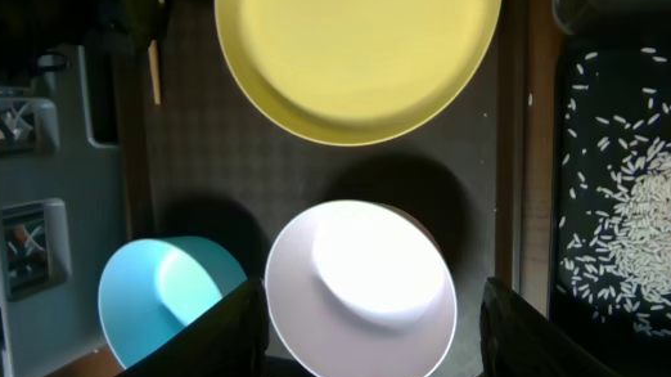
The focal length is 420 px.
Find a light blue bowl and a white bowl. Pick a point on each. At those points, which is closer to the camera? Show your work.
Light blue bowl: pixel (169, 277), depth ≈ 34.2 cm
White bowl: pixel (356, 274), depth ≈ 29.2 cm
Comparison: 29.2 < 34.2
Closer to the camera: white bowl
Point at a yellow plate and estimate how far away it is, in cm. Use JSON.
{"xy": [356, 10], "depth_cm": 27.0}
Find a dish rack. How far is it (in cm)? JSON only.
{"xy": [43, 219], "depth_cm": 28.8}
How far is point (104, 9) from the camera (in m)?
0.23
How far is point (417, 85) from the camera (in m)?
0.26
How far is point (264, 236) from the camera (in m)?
0.31
